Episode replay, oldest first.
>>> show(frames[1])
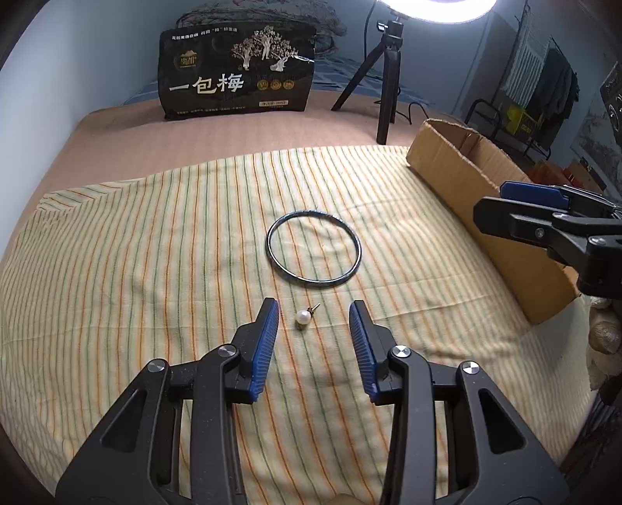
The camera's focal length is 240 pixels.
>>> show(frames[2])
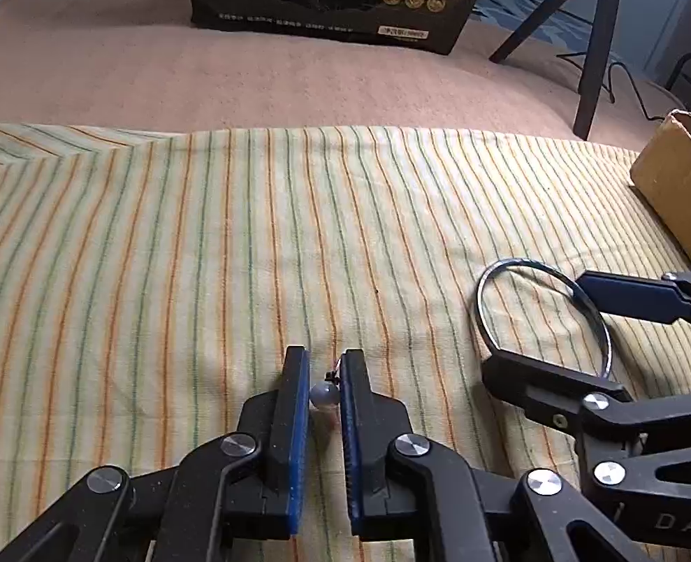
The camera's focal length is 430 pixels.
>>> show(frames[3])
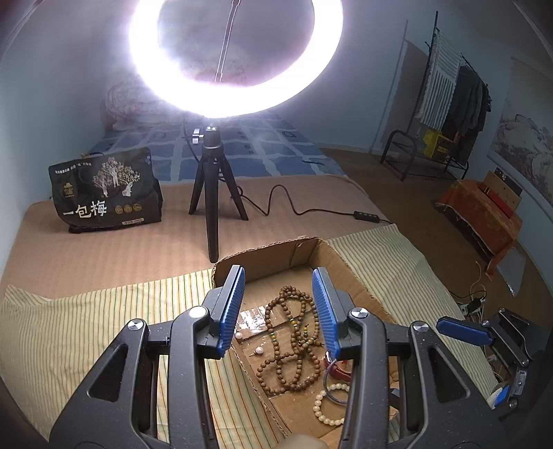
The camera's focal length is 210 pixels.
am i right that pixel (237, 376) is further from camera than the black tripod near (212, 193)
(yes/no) no
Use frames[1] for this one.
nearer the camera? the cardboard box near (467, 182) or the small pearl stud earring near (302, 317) the small pearl stud earring
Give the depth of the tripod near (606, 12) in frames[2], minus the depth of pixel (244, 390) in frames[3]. 77 millimeters
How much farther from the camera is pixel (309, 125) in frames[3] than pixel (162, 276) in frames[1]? 1498 millimeters
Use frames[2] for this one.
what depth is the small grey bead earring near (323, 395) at approx. 122 millimeters
